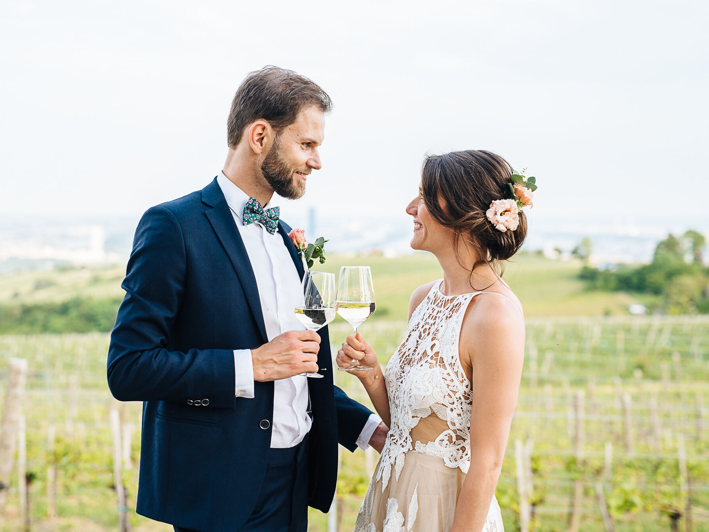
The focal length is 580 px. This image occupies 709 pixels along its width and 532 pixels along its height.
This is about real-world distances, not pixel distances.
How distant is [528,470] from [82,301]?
32.7 metres

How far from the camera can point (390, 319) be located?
31812mm

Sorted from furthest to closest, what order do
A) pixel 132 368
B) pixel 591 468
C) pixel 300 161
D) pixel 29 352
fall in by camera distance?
pixel 29 352 > pixel 591 468 > pixel 300 161 > pixel 132 368

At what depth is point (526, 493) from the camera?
547 cm

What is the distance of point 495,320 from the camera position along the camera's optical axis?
6.04 ft

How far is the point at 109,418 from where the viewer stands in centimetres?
1024

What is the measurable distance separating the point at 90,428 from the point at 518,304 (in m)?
9.97

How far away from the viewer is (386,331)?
66.1ft

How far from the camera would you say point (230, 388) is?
1844 millimetres

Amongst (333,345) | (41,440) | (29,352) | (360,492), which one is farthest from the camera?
(29,352)

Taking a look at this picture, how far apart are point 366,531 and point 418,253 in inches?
1496

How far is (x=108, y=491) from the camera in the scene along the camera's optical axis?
6273mm

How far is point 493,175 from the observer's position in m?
2.07

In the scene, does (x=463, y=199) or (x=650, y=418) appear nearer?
(x=463, y=199)

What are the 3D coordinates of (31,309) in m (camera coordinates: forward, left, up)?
(33.74, 18.80, -2.54)

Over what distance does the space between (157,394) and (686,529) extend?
5.29 meters

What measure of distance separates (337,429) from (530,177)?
116 centimetres

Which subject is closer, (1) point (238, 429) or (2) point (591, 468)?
(1) point (238, 429)

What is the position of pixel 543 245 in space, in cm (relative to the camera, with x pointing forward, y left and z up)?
(4172, -1339, 143)

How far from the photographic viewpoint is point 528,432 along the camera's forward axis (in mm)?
9540

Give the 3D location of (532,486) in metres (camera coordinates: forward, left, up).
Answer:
(5.91, -1.80, -2.22)

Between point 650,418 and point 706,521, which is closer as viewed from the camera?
point 706,521

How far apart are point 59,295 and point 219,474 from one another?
36.7 m
